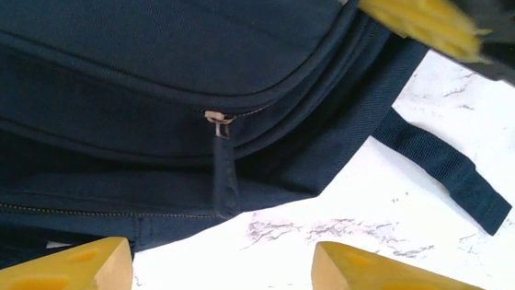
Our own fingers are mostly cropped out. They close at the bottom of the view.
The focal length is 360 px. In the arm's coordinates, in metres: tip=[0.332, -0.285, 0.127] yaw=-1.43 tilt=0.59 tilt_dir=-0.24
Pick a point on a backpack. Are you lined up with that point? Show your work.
Backpack: pixel (111, 30)
Spot straight below the gripper: (181, 232)
Error right in the image ≈ -0.032 m
Error up in the image ≈ 0.074 m
Image right, in the arm's axes = (cos(yaw), sin(yaw)) = (cos(-1.43), sin(-1.43)) = (0.140, -0.990)
Image up, in the arm's axes = (-sin(yaw), cos(yaw)) = (0.990, 0.140)
Move = error right × image right + error up × image up = -0.032 × (0.140, -0.990) + 0.074 × (0.990, 0.140) = (0.069, 0.042) m
Goal = tip + move = (0.332, -0.285) + (0.069, 0.042) = (0.401, -0.243) m
Length of the move = √(0.069² + 0.042²) = 0.081 m
Lined up (within 0.02 m)? 0.081 ≥ 0.02, so no
